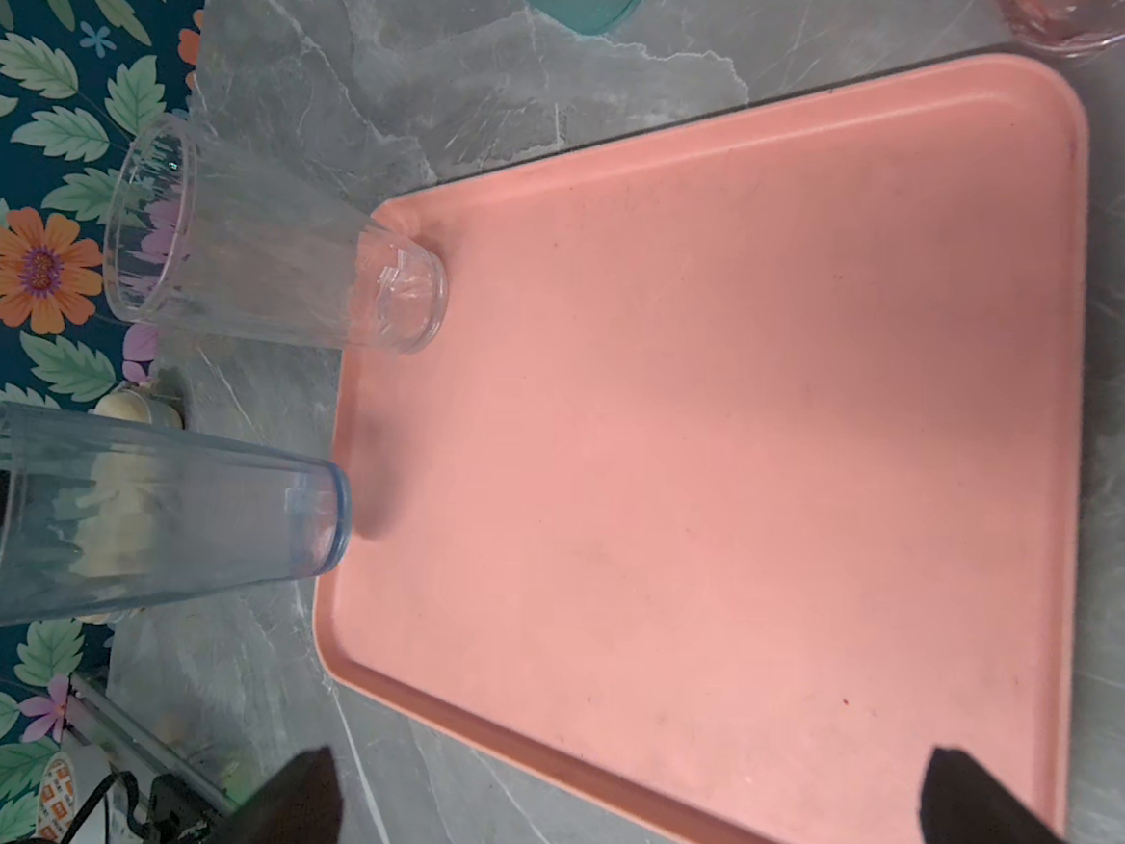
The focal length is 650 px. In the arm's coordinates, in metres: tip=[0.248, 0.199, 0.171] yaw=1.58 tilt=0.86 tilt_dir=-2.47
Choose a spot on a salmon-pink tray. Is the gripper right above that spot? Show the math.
Salmon-pink tray: at (714, 466)
Spot straight below the gripper: (886, 649)
Offset right in the image ≈ -0.062 m
Offset up in the image ≈ 0.063 m
Image right, in the arm's axes = (cos(yaw), sin(yaw)) = (cos(1.58), sin(1.58)) = (-0.009, 1.000)
Image up, in the arm's axes = (-sin(yaw), cos(yaw)) = (-1.000, -0.009)
Move = offset right × image right + offset up × image up = -0.062 × (-0.009, 1.000) + 0.063 × (-1.000, -0.009) = (-0.062, -0.063) m
Target = tip + move = (0.248, 0.199) + (-0.062, -0.063) = (0.186, 0.136) m
Length of the move = √((-0.062)² + (-0.063)²) = 0.088 m
Lined up (within 0.02 m)? 0.088 ≥ 0.02, so no
